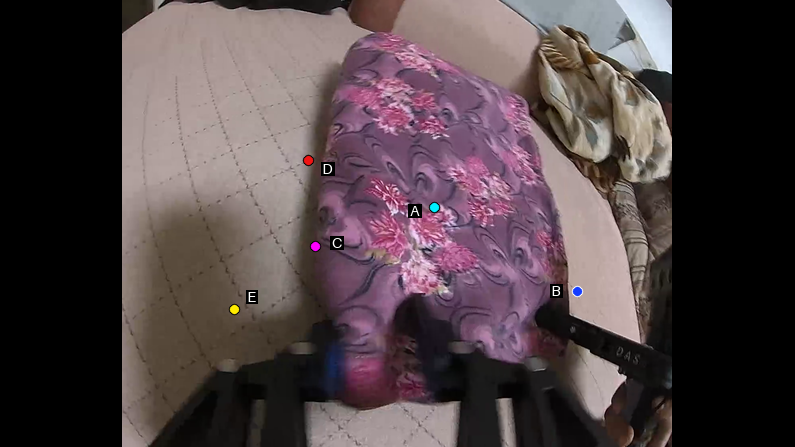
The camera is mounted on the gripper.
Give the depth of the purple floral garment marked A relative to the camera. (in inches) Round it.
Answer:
6
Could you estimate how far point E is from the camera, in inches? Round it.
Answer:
3
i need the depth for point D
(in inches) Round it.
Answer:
5
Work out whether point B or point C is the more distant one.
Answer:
point B
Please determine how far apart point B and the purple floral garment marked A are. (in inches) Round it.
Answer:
8
